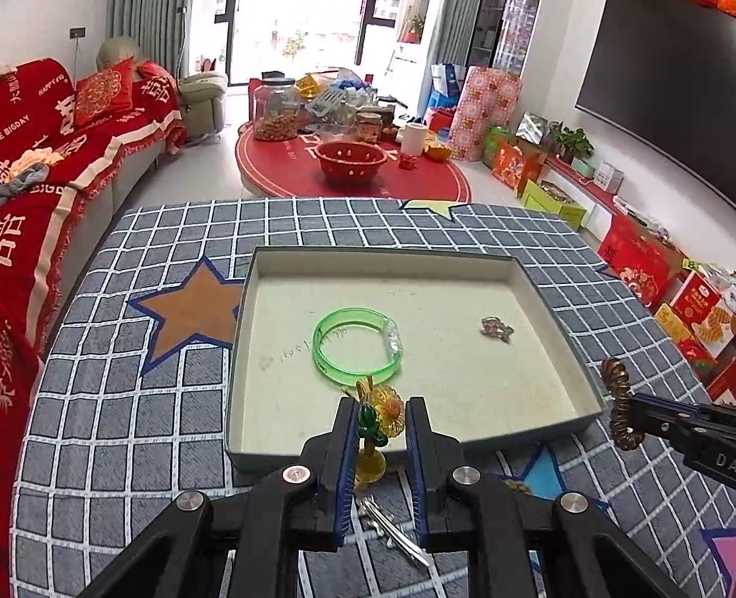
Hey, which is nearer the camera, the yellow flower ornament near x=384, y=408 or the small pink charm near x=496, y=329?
the yellow flower ornament
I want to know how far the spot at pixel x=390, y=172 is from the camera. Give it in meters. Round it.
roughly 0.91 m
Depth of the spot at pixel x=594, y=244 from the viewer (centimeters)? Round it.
roughly 172 cm
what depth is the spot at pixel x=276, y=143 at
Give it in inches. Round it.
roughly 40 in
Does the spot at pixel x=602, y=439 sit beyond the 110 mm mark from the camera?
yes
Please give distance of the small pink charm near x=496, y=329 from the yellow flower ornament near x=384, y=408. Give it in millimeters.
roughly 241 mm
